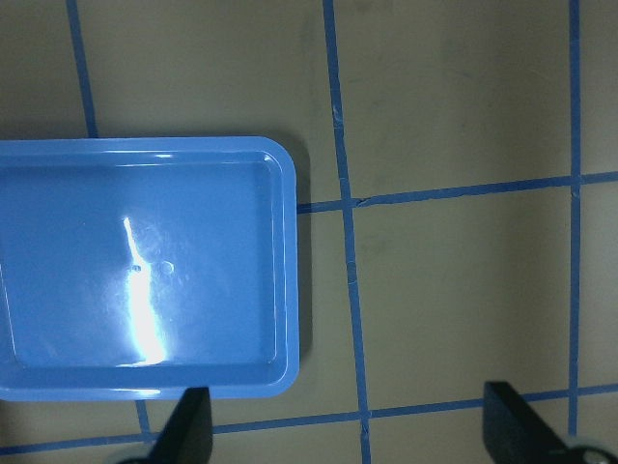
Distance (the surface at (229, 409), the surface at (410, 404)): 20.4 centimetres.
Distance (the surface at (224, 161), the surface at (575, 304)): 40.5 centimetres.
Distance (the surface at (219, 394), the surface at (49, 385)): 17.9 centimetres.
